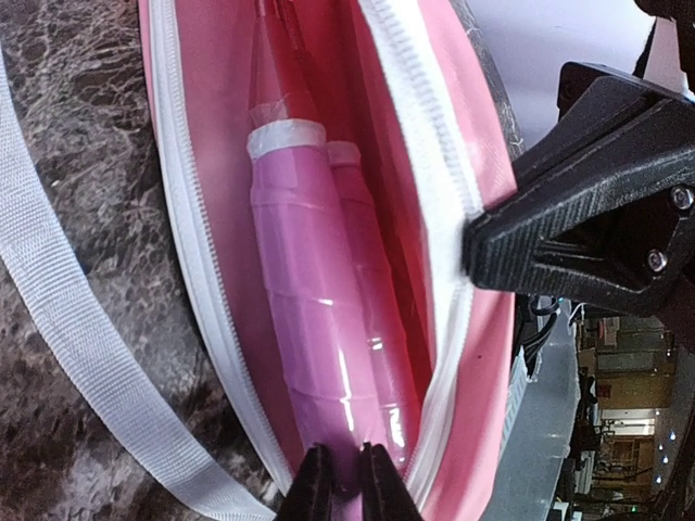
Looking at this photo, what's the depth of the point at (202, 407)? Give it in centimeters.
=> 10.6cm
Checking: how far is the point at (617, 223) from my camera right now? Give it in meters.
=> 0.089m
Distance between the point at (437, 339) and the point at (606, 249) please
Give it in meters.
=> 0.064m
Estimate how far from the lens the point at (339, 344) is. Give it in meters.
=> 0.084m
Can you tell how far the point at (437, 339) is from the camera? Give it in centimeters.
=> 8.3cm
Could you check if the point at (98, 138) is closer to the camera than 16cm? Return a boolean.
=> true
